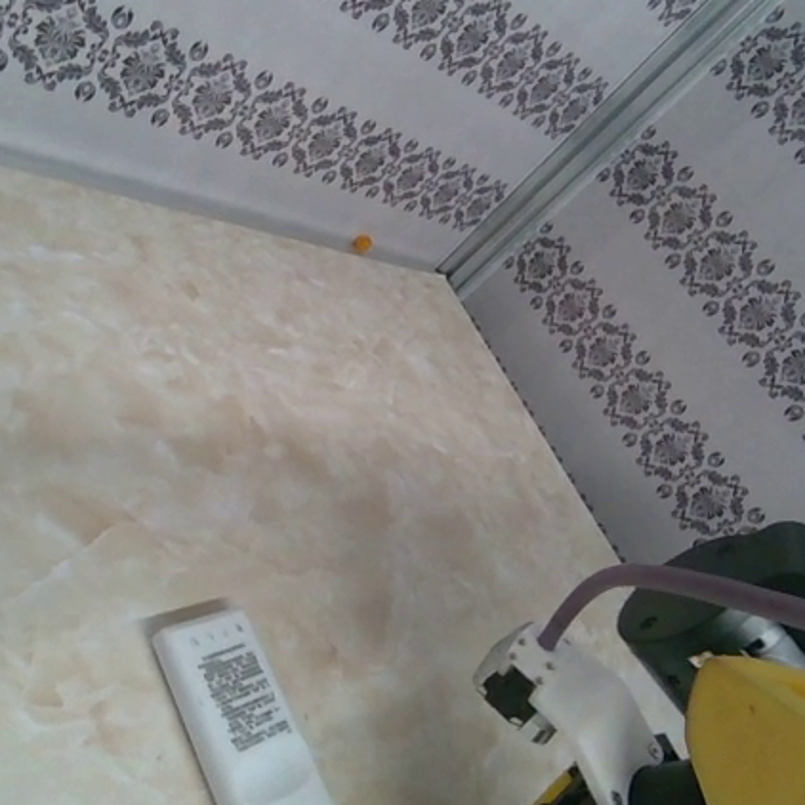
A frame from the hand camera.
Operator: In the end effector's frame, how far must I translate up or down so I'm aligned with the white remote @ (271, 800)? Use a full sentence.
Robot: For the arm to point straight at the white remote @ (271, 800), its up/down shift in the gripper frame is 20.3 cm down.
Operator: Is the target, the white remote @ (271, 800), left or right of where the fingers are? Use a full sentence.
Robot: Relative to the gripper, the white remote @ (271, 800) is on the left.
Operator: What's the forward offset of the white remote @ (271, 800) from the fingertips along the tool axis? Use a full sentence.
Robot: The remaining forward travel before the fingers are even with the white remote @ (271, 800) is 13.6 cm.
